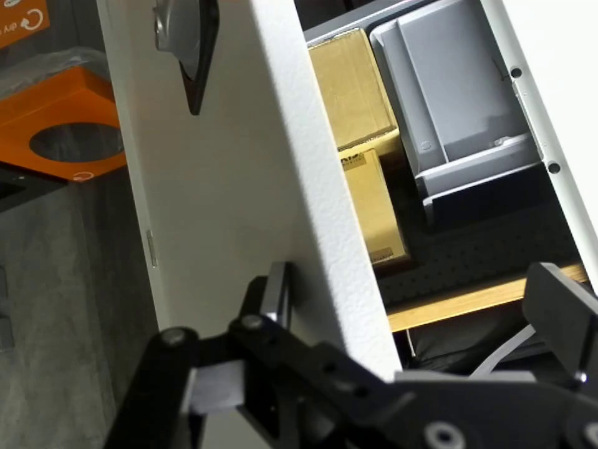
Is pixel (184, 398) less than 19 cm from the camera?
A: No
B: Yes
B
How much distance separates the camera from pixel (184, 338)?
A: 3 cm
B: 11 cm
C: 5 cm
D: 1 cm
B
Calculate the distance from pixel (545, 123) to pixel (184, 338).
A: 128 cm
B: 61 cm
B
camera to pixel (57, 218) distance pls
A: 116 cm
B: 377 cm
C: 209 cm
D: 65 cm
A
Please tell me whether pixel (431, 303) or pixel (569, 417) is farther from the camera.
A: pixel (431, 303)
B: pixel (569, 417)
A
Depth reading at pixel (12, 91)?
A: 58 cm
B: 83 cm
B
